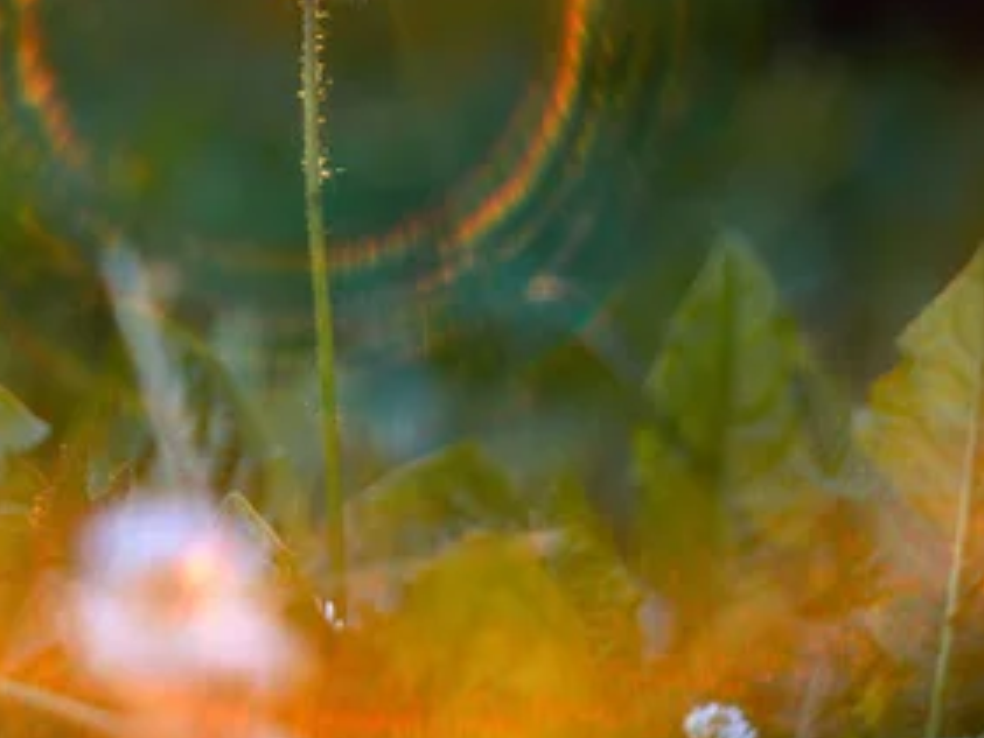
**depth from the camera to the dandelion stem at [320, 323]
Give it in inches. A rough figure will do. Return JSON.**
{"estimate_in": 24}

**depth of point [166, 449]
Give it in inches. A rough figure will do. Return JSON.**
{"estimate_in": 27}

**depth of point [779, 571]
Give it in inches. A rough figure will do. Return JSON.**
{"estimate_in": 28}

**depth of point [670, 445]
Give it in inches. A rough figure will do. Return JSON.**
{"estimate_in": 28}

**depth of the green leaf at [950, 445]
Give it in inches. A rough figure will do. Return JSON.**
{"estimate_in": 27}

